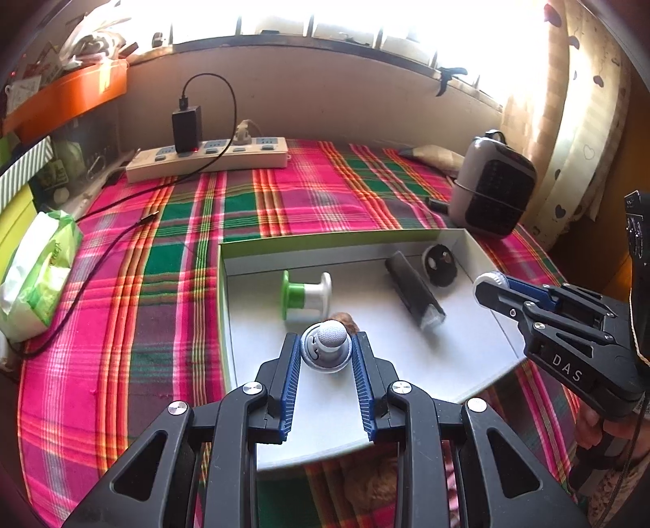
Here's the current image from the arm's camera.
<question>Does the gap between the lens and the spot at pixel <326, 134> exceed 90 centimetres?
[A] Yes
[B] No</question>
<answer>B</answer>
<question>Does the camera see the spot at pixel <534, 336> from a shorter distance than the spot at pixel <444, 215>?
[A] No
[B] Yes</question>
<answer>B</answer>
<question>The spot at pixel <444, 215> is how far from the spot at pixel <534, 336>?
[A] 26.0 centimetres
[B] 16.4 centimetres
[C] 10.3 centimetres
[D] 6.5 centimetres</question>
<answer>A</answer>
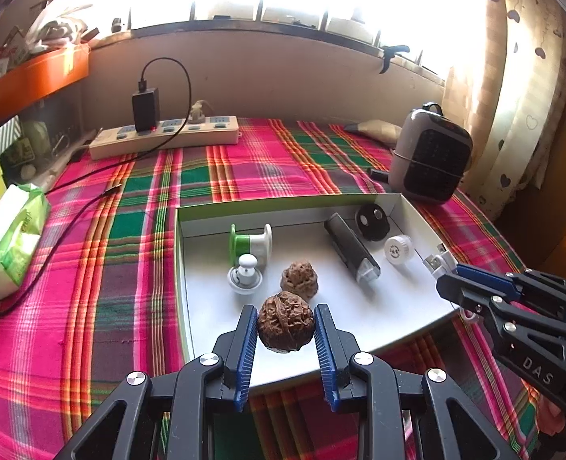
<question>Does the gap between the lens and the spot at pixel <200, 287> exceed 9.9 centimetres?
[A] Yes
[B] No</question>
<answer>A</answer>
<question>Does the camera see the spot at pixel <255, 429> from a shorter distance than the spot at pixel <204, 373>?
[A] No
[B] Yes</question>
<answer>A</answer>
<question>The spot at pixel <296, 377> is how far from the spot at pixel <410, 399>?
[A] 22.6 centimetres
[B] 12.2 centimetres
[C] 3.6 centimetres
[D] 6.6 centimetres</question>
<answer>D</answer>
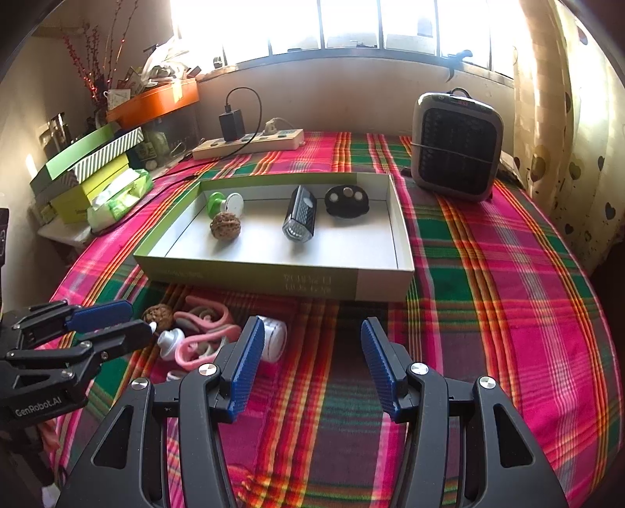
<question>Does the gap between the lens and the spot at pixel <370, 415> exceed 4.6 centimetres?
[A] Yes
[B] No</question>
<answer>A</answer>
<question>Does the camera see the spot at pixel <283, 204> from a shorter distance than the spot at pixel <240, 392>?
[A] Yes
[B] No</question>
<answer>B</answer>
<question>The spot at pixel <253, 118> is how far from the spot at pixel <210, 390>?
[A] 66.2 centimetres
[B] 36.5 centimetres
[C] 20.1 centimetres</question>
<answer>A</answer>
